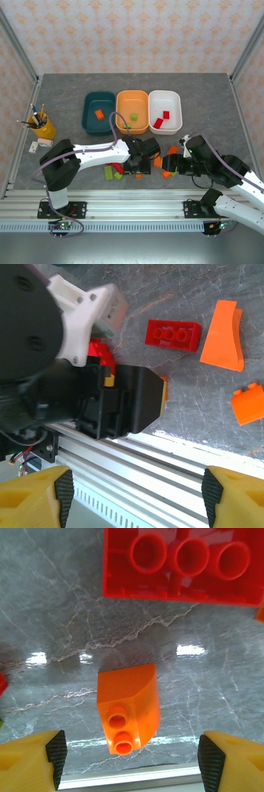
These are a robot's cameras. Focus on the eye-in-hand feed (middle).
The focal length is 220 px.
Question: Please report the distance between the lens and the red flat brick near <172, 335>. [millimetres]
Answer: Approximately 262 millimetres

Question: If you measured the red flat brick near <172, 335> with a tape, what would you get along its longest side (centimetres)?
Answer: Approximately 7 centimetres

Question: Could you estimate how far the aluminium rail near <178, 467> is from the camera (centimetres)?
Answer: Approximately 28 centimetres

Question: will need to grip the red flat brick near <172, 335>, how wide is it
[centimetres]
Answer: Approximately 3 centimetres

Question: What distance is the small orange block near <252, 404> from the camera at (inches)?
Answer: Approximately 8 inches

